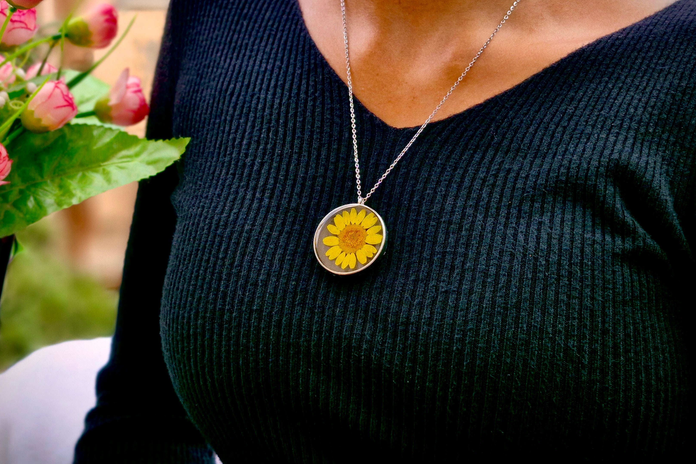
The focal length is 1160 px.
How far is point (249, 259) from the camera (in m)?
0.634
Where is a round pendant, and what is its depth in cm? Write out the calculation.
Pixel: (349, 239)
Edges: (319, 263), (378, 215)
Size in the image = sqrt((378 - 319)^2 + (263 - 215)^2) = 76 px
Physical size ≈ 4.1 cm
Depth = focal length * physical size / size in the image = 1160 * 4.1 / 76 = 62.6 cm
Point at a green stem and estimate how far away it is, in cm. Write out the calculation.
Pixel: (102, 59)
Edges: (70, 89), (137, 16)
Size in the image = sqrt((137 - 70)^2 + (89 - 16)^2) = 99 px
Physical size ≈ 5.4 cm
Depth = focal length * physical size / size in the image = 1160 * 5.4 / 99 = 63.3 cm
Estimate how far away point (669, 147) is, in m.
0.594
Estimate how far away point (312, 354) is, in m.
0.606
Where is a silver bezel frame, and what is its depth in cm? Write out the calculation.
Pixel: (324, 248)
Edges: (313, 252), (386, 226)
Size in the image = sqrt((386 - 313)^2 + (252 - 226)^2) = 77 px
Physical size ≈ 4.2 cm
Depth = focal length * physical size / size in the image = 1160 * 4.2 / 77 = 63.3 cm
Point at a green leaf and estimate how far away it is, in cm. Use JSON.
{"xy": [62, 175], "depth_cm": 59.4}
